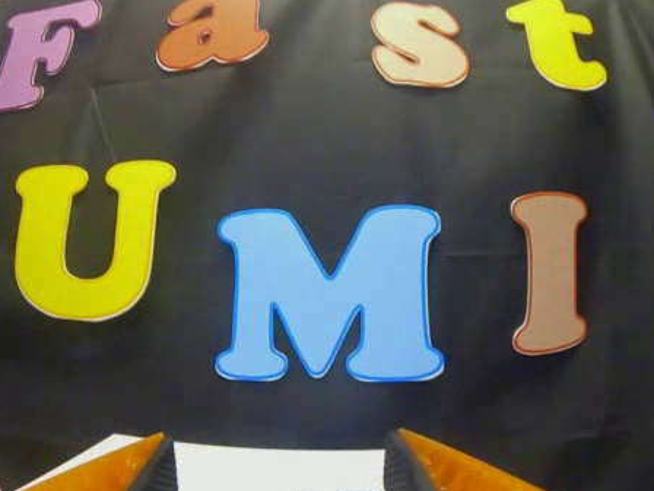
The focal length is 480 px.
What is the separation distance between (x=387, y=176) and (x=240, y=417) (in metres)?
0.48

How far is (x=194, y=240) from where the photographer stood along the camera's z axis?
0.72 metres

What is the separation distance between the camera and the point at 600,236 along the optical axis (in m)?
0.72

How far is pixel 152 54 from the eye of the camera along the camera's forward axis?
0.82 metres

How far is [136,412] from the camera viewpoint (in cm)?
66.5

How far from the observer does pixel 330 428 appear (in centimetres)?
66.0

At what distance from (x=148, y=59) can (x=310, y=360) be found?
69.6 cm

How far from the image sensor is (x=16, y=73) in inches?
31.17

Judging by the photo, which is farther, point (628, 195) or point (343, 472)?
point (628, 195)

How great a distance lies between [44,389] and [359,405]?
0.52m

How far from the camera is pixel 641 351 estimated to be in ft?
2.19

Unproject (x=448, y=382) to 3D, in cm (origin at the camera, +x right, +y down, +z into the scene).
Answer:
(18.5, 23.2, 67.2)

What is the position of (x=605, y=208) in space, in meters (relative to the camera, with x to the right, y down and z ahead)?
(0.483, -0.074, 0.728)

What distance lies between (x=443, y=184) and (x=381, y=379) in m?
0.35

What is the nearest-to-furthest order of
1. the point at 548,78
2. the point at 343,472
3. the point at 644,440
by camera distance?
1. the point at 343,472
2. the point at 644,440
3. the point at 548,78

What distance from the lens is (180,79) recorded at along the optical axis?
0.80 metres

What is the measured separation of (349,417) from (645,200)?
2.182 feet

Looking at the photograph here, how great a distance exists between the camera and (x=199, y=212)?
2.413ft

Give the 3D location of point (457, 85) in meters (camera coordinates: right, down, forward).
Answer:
(0.236, -0.324, 0.785)

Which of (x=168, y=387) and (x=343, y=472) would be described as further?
(x=168, y=387)

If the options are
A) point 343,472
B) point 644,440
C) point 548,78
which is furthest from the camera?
point 548,78

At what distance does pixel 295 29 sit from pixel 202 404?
771mm
